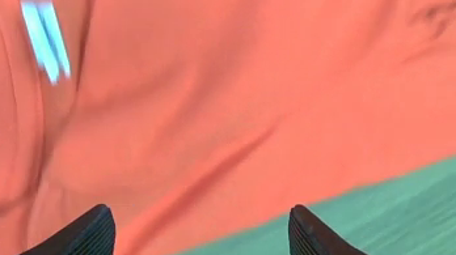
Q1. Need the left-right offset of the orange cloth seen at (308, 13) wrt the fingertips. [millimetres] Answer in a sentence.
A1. Measured left/right from the fingertips, the orange cloth sits 52 millimeters to the right.

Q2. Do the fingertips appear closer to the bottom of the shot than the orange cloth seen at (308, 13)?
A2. Yes.

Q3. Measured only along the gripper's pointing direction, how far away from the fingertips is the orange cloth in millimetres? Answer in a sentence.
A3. The approach-axis offset between the TCP and the orange cloth is 142 millimeters.

